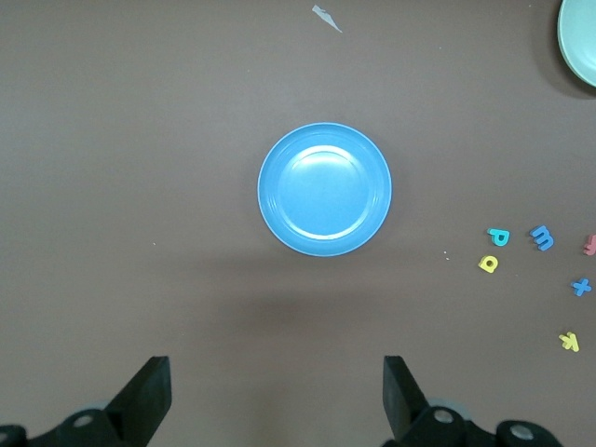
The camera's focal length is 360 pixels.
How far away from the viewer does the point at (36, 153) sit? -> 54.9 cm.
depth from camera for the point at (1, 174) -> 55.4 cm.
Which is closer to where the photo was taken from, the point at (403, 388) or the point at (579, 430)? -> The point at (403, 388).
